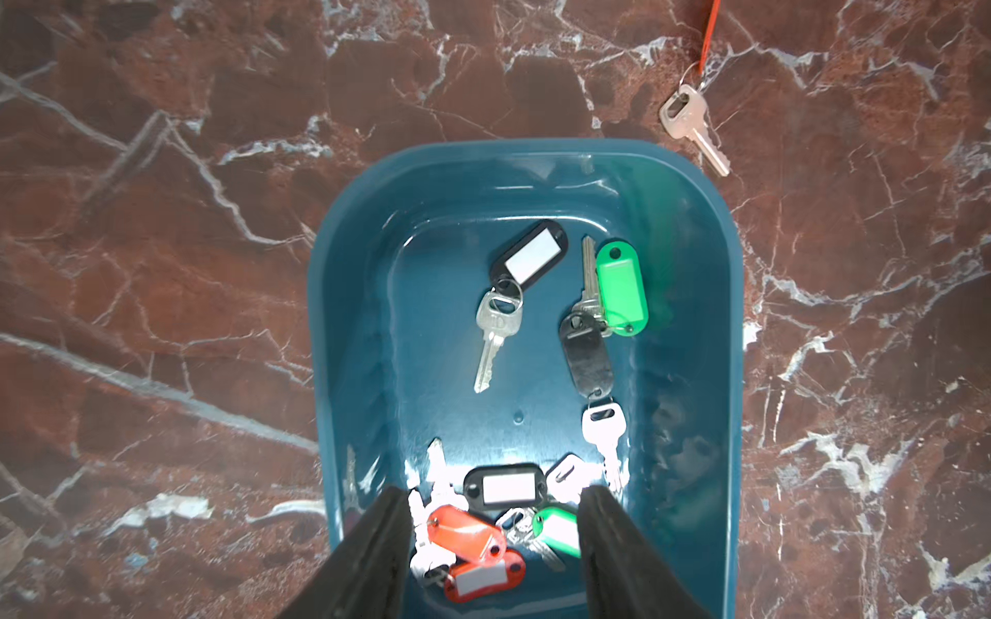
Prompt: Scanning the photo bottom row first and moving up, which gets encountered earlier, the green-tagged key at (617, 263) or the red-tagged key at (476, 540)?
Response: The red-tagged key.

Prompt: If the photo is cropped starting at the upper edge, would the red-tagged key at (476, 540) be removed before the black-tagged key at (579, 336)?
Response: No.

